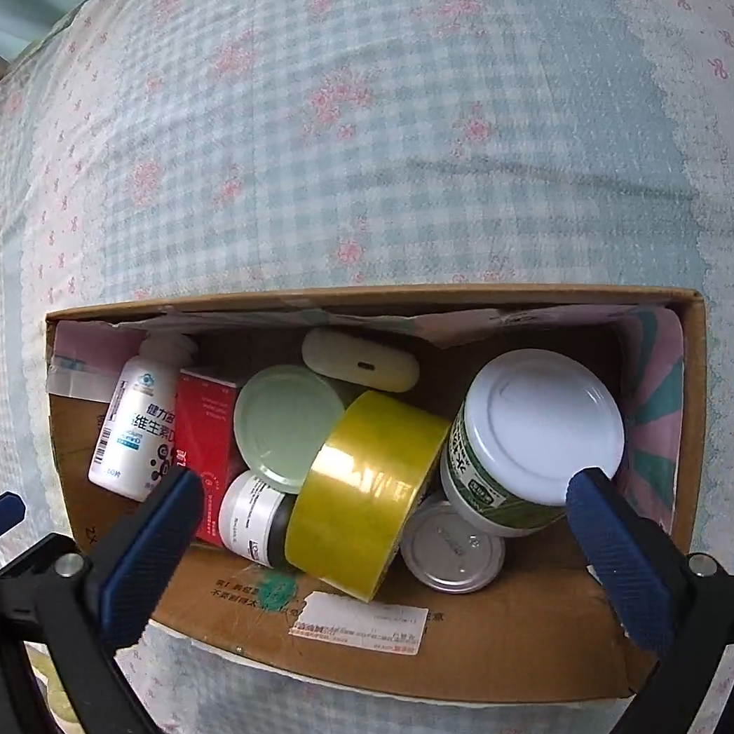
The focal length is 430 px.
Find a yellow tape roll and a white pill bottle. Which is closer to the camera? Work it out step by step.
Yellow tape roll: at (359, 492), depth: about 15.5 cm
White pill bottle: at (134, 448), depth: about 20.8 cm
Compare the depths: 15.5 < 20.8
Closer to the camera: yellow tape roll
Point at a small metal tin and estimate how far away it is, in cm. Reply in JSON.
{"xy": [445, 552], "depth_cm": 19.3}
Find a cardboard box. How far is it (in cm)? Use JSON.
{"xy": [204, 401], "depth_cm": 22.5}
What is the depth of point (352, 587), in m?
0.160
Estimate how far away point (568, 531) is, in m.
0.205
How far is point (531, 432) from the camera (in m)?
0.151
